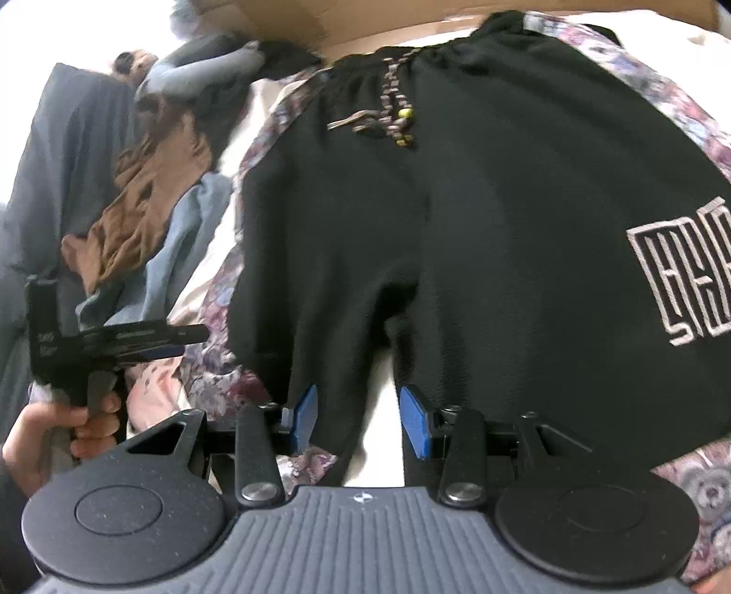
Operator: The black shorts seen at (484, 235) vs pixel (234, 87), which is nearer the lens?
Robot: the black shorts seen at (484, 235)
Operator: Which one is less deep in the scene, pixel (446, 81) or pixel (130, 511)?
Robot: pixel (130, 511)
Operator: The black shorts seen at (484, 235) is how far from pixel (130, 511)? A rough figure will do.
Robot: about 22 cm
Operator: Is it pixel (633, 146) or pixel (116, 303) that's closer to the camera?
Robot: pixel (633, 146)
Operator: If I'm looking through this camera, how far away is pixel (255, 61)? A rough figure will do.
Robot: about 57 cm
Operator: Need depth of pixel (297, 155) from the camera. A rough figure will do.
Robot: about 39 cm
